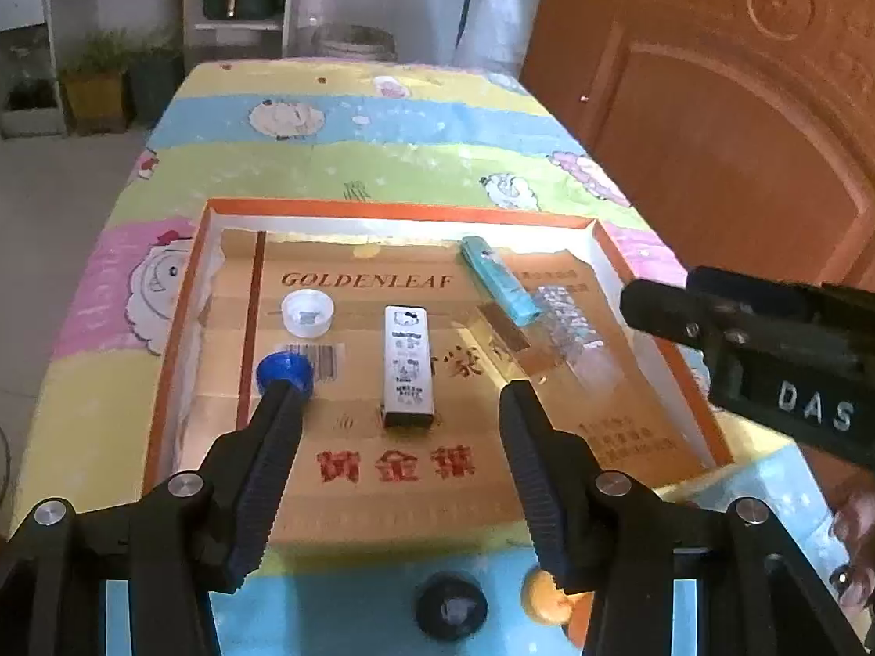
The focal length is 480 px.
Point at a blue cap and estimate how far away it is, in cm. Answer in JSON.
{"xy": [293, 366], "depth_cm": 24.7}
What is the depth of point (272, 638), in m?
0.153
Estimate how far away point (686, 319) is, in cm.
13.7
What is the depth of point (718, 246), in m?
0.560
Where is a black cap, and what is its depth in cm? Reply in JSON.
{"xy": [449, 600], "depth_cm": 17.0}
